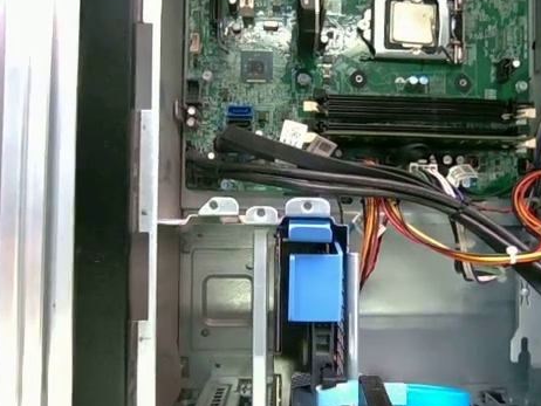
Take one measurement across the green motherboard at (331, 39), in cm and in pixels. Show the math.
Real size ~ 24.6 cm
Edges: (185, 39), (529, 39)
Size in pixels = 529 - 185 = 344 px
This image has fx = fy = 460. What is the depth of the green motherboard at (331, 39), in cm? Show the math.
Distance from the camera = focal length * real size / size in pixels = 460 * 24.6 / 344 = 32.9 cm
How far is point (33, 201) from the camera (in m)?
0.327
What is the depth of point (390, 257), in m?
0.340
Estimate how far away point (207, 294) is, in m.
0.328
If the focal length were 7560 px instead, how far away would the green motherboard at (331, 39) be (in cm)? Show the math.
Distance from the camera = focal length * real size / size in pixels = 7560 * 24.6 / 344 = 540.6 cm
